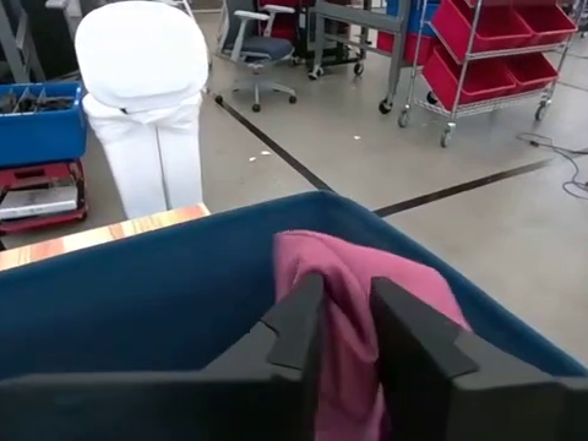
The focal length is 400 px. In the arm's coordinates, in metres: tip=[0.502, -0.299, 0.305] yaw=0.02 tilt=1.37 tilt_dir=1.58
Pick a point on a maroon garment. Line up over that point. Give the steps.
Maroon garment: at (346, 262)
Going straight down, the gripper lands at: (348, 290)
Gap right in the picture: about -0.001 m
Gap up in the picture: about 0.004 m
Picture right, in the arm's axes = (cos(yaw), sin(yaw)) = (cos(0.02), sin(0.02)) = (1.000, 0.020)
Picture up, in the arm's axes = (-sin(yaw), cos(yaw)) = (-0.020, 1.000)
Move = gap right * picture right + gap up * picture up = -0.001 * (1.000, 0.020) + 0.004 * (-0.020, 1.000) = (-0.001, 0.004) m
New position = tip + move = (0.502, -0.299) + (-0.001, 0.004) = (0.501, -0.295) m
Distance to move = sqrt((-0.001)^2 + 0.004^2) = 0.004 m
Lined up to begin with (within 0.02 m)? 0.004 < 0.02, so yes
